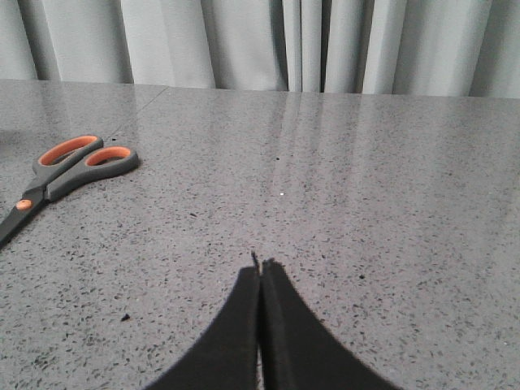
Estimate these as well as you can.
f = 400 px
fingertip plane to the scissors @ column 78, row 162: 240 mm
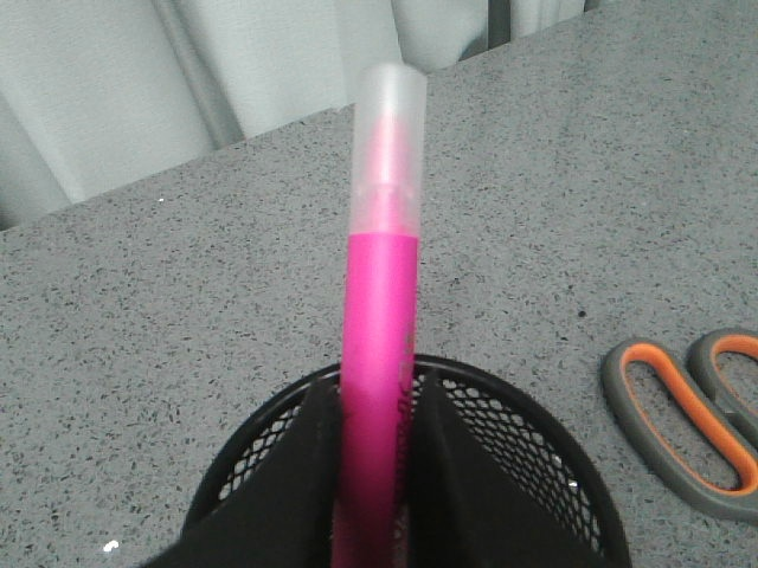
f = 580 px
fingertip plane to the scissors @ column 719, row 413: 87 mm
